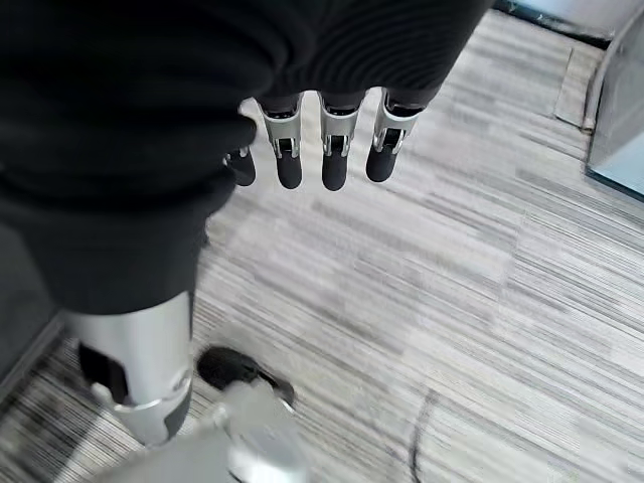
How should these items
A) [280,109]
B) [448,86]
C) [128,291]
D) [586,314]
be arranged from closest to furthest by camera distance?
[128,291]
[280,109]
[586,314]
[448,86]

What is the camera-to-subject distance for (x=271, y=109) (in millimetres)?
137

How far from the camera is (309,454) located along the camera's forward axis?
0.533m

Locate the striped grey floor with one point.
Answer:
(483, 303)

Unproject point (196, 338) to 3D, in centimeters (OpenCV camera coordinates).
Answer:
(-21.2, 15.8, 61.2)

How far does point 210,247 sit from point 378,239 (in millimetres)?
364

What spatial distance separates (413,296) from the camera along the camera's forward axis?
631mm

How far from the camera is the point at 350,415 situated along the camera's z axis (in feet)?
1.824

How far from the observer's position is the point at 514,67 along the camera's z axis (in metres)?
0.867

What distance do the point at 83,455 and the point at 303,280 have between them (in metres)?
0.485

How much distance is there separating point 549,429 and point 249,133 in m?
0.714

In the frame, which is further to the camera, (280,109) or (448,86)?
(448,86)

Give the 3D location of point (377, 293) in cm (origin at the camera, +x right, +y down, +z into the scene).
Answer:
(14.4, 7.3, 63.4)

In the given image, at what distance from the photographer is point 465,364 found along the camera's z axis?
1.908 feet

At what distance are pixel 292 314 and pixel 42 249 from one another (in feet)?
1.895

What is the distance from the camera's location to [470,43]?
0.907 meters

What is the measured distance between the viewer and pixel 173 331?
0.078 meters

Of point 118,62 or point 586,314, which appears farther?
point 586,314
